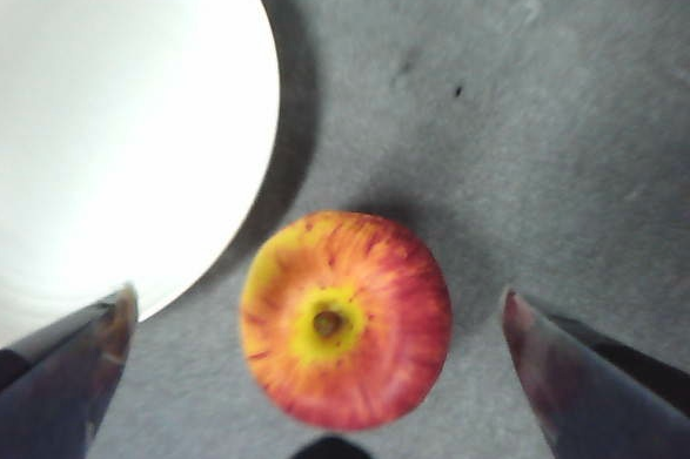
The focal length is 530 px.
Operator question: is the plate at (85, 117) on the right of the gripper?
Nope.

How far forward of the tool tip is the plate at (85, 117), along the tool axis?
13.0 centimeters.

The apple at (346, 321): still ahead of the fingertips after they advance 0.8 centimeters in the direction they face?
Yep.

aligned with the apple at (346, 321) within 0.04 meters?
Yep.

